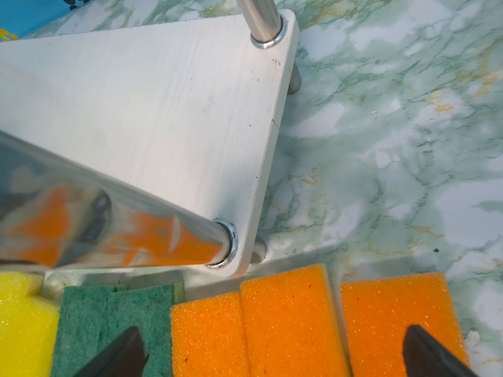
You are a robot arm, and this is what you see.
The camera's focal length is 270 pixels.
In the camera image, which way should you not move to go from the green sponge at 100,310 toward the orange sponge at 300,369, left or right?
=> Left
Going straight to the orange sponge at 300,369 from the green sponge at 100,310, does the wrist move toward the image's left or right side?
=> Right
